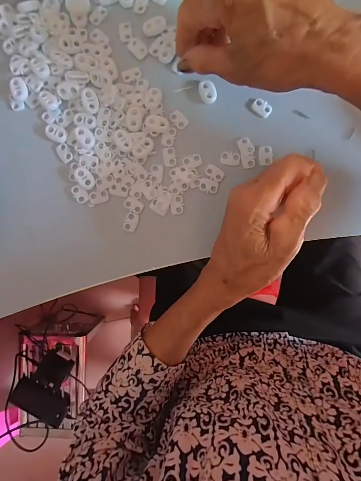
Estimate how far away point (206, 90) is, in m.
0.26
